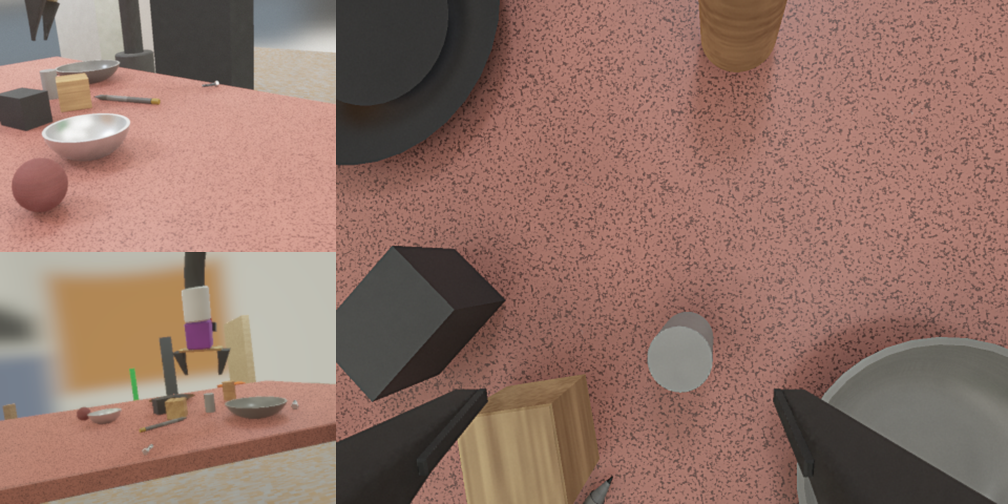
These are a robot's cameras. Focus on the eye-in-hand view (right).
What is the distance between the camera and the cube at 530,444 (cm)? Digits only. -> 15.8
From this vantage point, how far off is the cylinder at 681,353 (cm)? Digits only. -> 15.0
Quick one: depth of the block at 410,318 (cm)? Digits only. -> 16.7
